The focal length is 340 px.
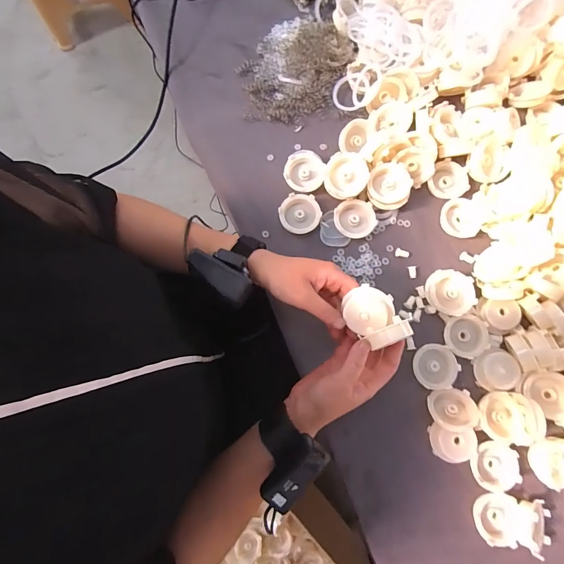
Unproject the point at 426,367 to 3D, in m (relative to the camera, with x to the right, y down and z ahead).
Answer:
(0.183, 0.109, 0.430)

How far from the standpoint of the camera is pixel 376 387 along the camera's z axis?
35.1cm

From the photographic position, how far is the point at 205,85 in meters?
0.51

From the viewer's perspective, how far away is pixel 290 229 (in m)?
0.45

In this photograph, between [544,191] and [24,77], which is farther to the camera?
[24,77]

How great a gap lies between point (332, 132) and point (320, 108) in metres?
0.04

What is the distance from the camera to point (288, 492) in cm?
30.2

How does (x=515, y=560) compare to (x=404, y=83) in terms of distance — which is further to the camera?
(x=404, y=83)

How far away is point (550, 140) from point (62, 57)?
1601mm

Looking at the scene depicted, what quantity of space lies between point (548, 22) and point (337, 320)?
48.4 cm

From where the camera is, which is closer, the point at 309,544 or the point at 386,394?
the point at 386,394

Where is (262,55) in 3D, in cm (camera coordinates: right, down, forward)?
(-3.0, -34.6, 51.7)

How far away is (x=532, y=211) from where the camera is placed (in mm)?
432

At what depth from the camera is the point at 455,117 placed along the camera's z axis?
1.542ft

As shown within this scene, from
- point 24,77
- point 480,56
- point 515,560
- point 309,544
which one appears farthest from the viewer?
point 24,77

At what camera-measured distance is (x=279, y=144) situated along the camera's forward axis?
1.582 feet

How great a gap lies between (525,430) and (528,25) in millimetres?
509

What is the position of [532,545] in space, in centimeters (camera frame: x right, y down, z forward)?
(26.8, 28.2, 36.3)

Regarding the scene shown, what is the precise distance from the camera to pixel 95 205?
1.102 feet

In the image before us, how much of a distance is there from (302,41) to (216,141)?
0.623 ft

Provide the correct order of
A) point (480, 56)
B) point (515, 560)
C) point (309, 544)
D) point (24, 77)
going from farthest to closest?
point (24, 77) → point (309, 544) → point (480, 56) → point (515, 560)

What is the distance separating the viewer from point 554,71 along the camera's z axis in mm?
477

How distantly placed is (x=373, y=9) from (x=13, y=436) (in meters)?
0.65
